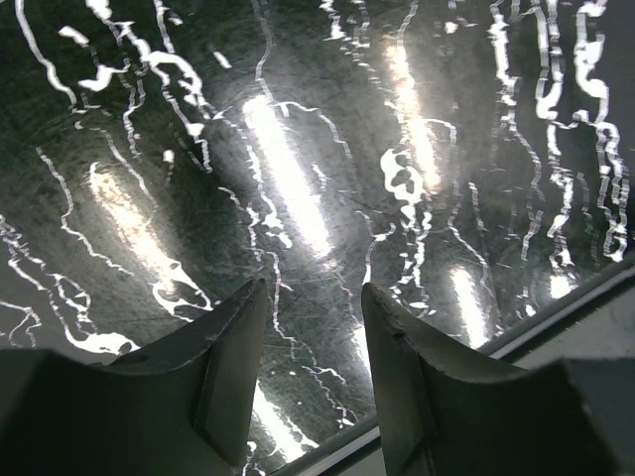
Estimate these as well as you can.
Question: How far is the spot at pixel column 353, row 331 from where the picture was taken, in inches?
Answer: 11.6 in.

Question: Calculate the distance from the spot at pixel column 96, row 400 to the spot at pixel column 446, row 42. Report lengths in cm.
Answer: 26.7 cm.

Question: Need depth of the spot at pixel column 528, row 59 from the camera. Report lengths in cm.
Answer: 26.4 cm.

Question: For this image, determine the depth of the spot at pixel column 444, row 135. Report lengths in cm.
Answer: 26.3 cm.

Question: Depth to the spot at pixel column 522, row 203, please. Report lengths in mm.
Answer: 305 mm.

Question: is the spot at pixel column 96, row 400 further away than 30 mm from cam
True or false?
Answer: True.

